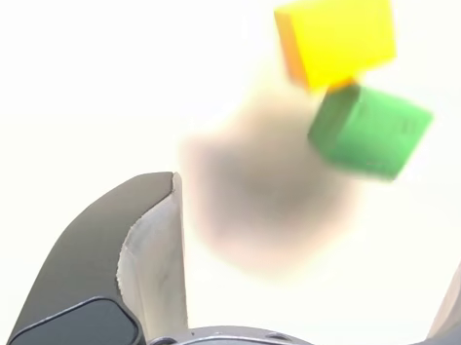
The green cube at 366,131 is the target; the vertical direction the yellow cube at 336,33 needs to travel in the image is down.
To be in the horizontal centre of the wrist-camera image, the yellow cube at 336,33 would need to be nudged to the left.
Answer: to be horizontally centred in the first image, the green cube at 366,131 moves left.
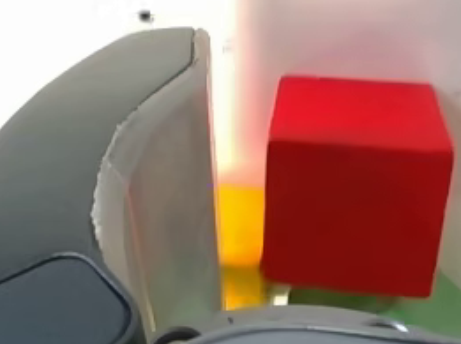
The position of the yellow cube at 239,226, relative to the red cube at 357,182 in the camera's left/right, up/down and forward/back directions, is 0.024 m left, 0.017 m down and 0.041 m forward.
